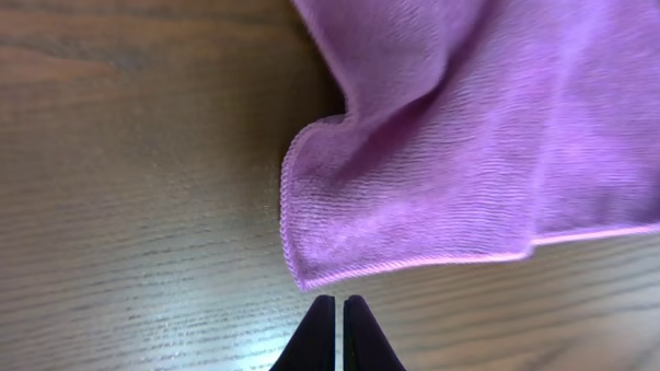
Operator: What's the range from the camera to the surface at [423, 58]?
Robot: It's 16.1cm away.
Operator: Camera distance of the surface at [453, 15]?
Robot: Around 16.5cm.
Operator: Now find how far the surface at [288, 298] is from the surface at [423, 58].
Robot: About 12.8cm apart.
